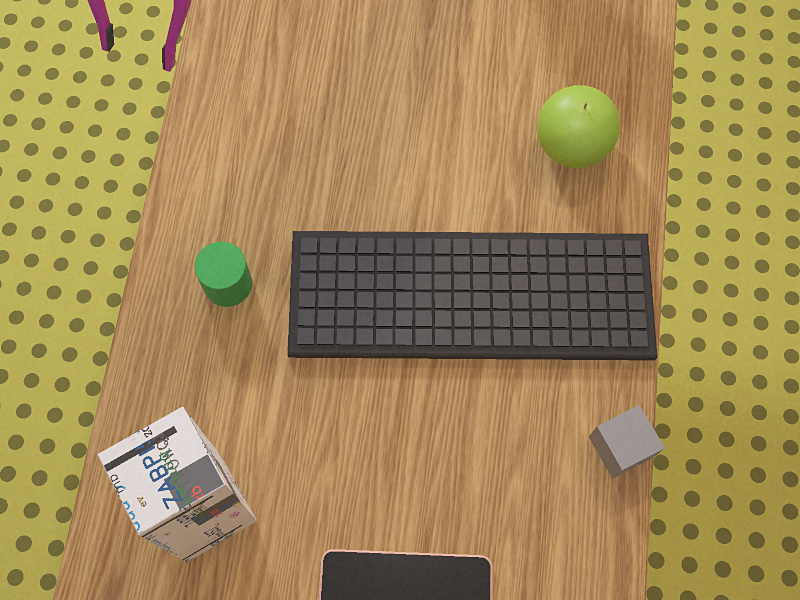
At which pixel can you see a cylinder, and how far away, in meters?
(223, 274), 1.019 meters

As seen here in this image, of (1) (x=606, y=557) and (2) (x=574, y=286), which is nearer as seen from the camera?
(1) (x=606, y=557)

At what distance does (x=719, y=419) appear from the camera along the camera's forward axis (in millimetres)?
1985

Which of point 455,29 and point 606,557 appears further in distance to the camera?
point 455,29

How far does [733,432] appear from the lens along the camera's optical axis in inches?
77.82

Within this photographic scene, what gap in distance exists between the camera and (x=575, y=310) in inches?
41.31

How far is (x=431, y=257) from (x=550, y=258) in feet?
0.39

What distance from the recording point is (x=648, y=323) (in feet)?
3.43

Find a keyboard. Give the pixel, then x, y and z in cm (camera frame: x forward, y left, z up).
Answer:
[471, 296], at (105.3, -7.0, 0.3)

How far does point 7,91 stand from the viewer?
7.232 feet

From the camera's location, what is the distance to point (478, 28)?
117.2 centimetres

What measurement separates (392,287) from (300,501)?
224 millimetres

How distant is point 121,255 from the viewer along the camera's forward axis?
6.842 ft

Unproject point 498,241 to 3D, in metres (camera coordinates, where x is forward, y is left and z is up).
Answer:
(1.070, -0.098, 0.058)

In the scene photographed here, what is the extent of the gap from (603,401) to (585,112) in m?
0.28

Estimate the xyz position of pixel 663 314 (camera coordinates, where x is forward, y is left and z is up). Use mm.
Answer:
(2052, -505, -28)

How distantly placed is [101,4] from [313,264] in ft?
1.08

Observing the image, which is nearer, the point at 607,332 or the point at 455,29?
the point at 607,332

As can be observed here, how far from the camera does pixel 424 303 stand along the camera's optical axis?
104.8cm
